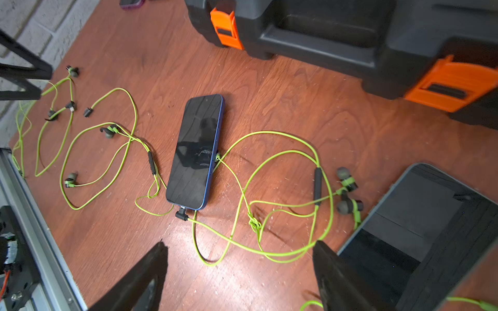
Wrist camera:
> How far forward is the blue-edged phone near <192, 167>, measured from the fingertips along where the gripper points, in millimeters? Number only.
132
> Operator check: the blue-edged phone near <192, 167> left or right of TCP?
left
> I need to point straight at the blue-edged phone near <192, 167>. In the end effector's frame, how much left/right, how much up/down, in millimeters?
63 to the left; 30 down
